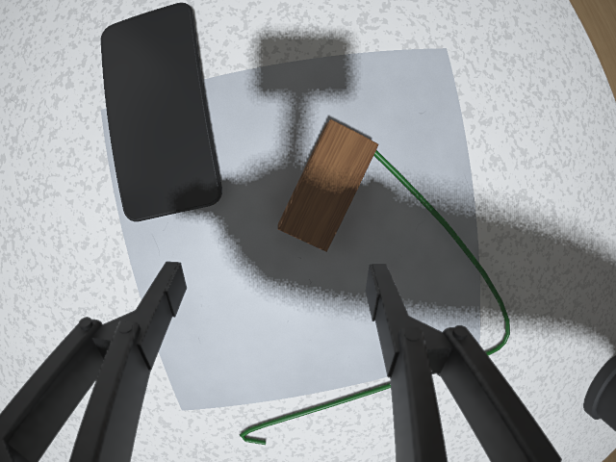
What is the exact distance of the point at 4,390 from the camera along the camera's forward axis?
0.236 meters

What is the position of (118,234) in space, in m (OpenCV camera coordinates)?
(-0.138, 0.002, 0.225)

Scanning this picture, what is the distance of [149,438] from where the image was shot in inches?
10.01

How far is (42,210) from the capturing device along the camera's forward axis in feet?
0.707

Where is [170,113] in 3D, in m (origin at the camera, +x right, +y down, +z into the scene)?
(-0.091, -0.079, 0.207)

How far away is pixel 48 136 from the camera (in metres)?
0.207

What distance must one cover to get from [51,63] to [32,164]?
0.276ft

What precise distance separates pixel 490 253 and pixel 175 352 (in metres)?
0.263

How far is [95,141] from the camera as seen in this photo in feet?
0.697

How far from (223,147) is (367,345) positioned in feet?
0.591

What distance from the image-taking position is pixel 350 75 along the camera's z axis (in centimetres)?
22.1

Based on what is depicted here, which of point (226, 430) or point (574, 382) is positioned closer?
point (226, 430)

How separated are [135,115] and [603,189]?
0.423 m

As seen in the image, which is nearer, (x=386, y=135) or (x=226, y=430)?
(x=386, y=135)

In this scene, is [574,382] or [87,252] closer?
[87,252]

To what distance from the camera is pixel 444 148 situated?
23.4 centimetres

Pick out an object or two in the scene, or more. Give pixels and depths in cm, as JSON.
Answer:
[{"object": "block", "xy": [327, 185], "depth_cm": 20.8}, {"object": "phone", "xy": [159, 115], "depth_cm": 20.6}]

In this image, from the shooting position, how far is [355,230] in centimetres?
23.8
